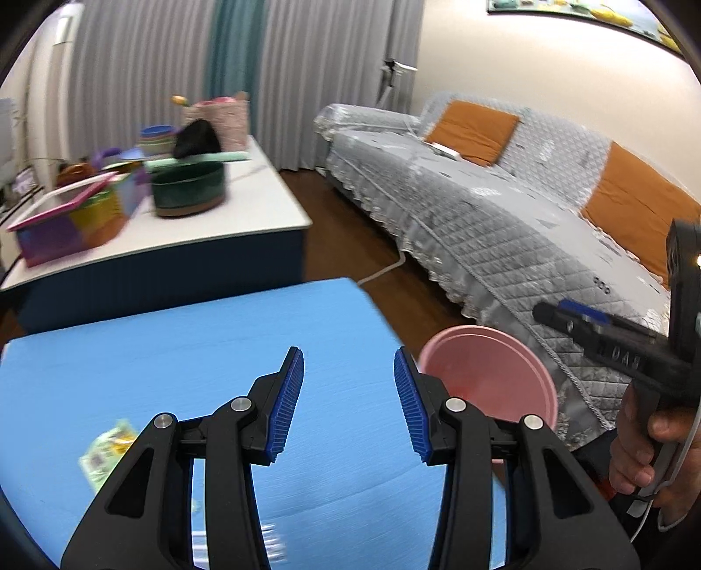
Pixel (268, 365) is how far from the camera, in m?
=> 0.292
which is nearer, pixel (395, 65) or pixel (398, 466)
=> pixel (398, 466)
camera distance: pixel (411, 386) less than pixel (481, 151)?
=> yep
Pixel (481, 151) from pixel (513, 176), distance, in m?
=> 0.222
Who's closer to the camera, pixel (450, 462) or pixel (513, 176)?
=> pixel (450, 462)
Roughly how far is pixel (450, 462) from pixel (268, 365) in the actual scene, in m?
=> 0.263
